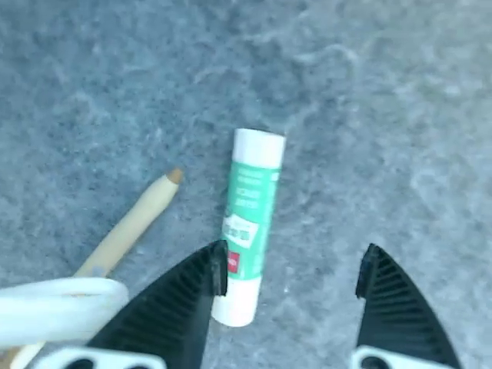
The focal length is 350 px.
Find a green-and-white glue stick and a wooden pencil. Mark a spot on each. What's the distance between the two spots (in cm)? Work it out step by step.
Green-and-white glue stick: at (250, 215), depth ≈ 13.4 cm
Wooden pencil: at (131, 223), depth ≈ 14.6 cm
Difference across the image ≈ 5.0 cm
Depth difference = 14.6 − 13.4 = 1.2 cm
Distance = √(difference across the image² + depth difference²) = √(5.0² + 1.2²) = 5.1 cm
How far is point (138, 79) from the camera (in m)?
0.141
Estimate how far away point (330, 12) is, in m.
0.134
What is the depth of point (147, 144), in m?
0.147
